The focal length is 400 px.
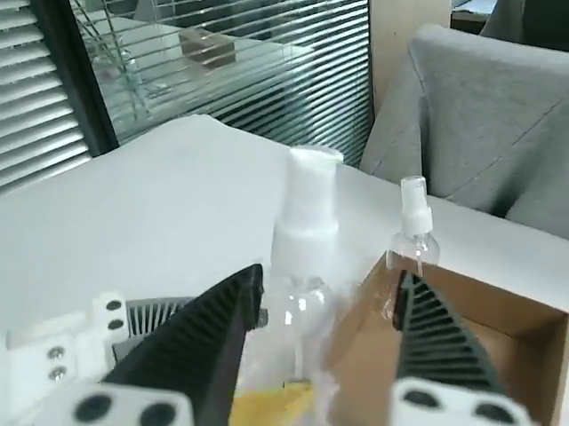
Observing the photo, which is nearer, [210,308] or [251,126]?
[210,308]

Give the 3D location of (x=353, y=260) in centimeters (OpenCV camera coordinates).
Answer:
(7.0, 5.4, 46.0)

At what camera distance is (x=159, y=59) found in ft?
2.48

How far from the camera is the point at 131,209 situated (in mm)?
557

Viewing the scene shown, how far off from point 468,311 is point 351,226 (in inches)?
6.83

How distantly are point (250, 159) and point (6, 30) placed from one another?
371 millimetres

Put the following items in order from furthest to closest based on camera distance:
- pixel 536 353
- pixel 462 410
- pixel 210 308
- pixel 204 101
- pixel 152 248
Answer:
1. pixel 204 101
2. pixel 152 248
3. pixel 536 353
4. pixel 210 308
5. pixel 462 410

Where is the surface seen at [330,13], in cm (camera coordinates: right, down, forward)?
(10.4, -54.7, 110.0)

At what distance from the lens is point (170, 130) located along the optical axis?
29.40 inches

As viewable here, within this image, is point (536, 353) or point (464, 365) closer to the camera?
point (464, 365)

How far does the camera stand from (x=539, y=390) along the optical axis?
0.31 m

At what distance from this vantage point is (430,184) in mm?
598

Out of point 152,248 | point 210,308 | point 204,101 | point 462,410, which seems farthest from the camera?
point 204,101

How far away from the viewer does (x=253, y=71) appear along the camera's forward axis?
3.159 ft

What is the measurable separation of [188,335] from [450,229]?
1.533ft

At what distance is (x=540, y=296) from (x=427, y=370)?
1.334 feet

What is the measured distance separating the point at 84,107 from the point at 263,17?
47.8 centimetres

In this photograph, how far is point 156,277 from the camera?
449 mm

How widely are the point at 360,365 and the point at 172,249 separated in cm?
26.2

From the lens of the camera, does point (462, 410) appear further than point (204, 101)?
No

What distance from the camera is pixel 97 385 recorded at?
0.07 meters

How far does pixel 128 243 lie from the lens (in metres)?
0.50

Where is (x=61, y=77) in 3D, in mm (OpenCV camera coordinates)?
(-348, -205, 607)
